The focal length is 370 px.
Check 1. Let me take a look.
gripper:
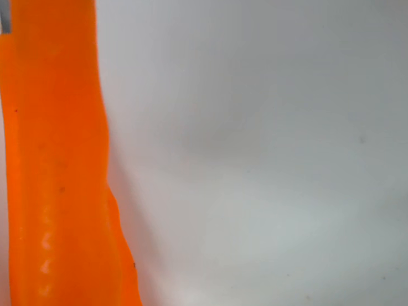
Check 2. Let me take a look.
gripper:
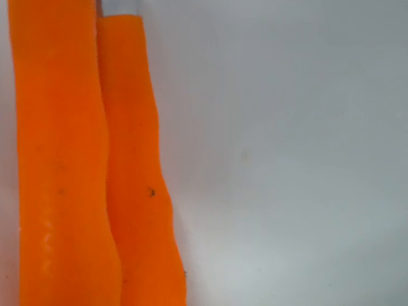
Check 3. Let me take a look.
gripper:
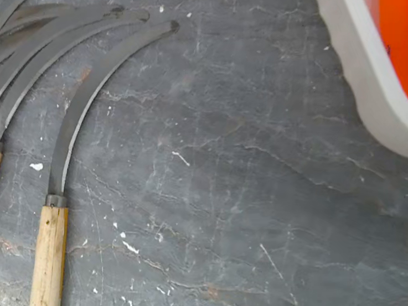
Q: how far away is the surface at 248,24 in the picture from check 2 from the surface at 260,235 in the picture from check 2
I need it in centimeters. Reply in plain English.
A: The segment joining the surface at 260,235 in the picture from check 2 and the surface at 248,24 in the picture from check 2 has a length of 7.5 cm.
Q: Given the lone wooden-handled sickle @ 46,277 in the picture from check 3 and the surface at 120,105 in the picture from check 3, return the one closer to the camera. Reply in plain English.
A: Weighing the lone wooden-handled sickle @ 46,277 in the picture from check 3 against the surface at 120,105 in the picture from check 3 for camera distance, the nearer is the lone wooden-handled sickle @ 46,277 in the picture from check 3.
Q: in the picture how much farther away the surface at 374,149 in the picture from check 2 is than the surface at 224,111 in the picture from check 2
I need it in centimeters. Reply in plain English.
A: The surface at 374,149 in the picture from check 2 is farther from the camera than the surface at 224,111 in the picture from check 2 by 2.9 cm.
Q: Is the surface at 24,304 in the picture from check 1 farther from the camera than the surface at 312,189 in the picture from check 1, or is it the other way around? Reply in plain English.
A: Comparing the surface at 312,189 in the picture from check 1 and the surface at 24,304 in the picture from check 1, the more distant object is the surface at 312,189 in the picture from check 1.
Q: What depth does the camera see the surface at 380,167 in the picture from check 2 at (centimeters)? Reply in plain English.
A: The surface at 380,167 in the picture from check 2 has a depth from the camera of 17.8 cm.
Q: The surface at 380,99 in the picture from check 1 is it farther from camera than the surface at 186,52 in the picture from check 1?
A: Yep.
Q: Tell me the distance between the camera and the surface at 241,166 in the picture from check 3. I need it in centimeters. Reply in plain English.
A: Looking through the camera, the surface at 241,166 in the picture from check 3 is about 29.4 cm away.
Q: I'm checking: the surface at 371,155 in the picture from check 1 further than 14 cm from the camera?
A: Yep.
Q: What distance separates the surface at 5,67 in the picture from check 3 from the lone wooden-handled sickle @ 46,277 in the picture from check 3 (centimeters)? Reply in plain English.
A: Going straight from the surface at 5,67 in the picture from check 3 to the lone wooden-handled sickle @ 46,277 in the picture from check 3 covers 16.9 cm.
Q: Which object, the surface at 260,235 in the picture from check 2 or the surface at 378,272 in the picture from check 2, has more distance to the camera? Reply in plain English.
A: Comparing the surface at 378,272 in the picture from check 2 and the surface at 260,235 in the picture from check 2, the more distant object is the surface at 378,272 in the picture from check 2.
